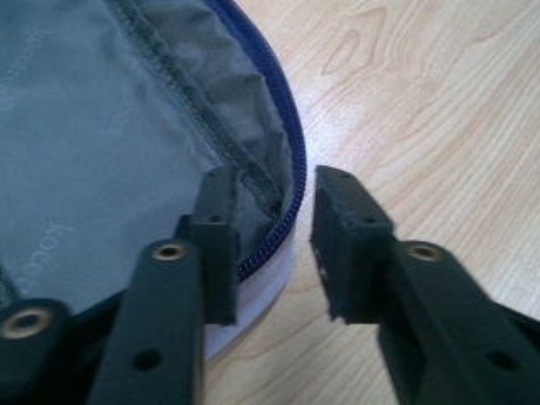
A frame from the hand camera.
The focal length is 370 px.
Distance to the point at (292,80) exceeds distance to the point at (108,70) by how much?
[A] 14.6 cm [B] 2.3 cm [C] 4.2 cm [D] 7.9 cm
B

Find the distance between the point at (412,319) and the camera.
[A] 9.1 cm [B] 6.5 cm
B

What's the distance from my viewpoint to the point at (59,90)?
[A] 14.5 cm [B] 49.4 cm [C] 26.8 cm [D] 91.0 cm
A

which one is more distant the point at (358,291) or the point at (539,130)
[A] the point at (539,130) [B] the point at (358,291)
A

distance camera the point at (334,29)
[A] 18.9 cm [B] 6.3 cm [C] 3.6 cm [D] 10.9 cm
A

